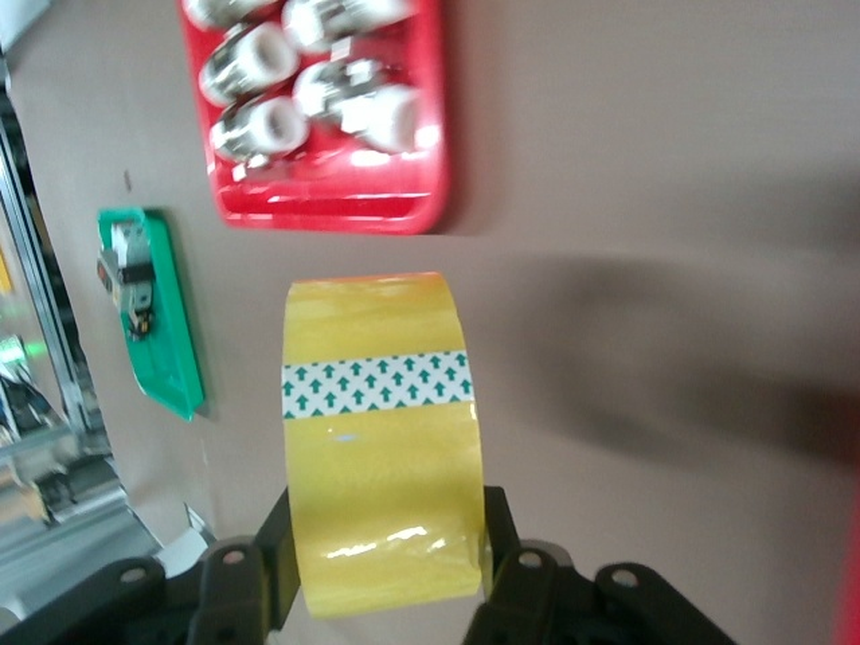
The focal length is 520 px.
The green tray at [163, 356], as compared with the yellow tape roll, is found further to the left in the image.
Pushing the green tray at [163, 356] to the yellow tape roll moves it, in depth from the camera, closer
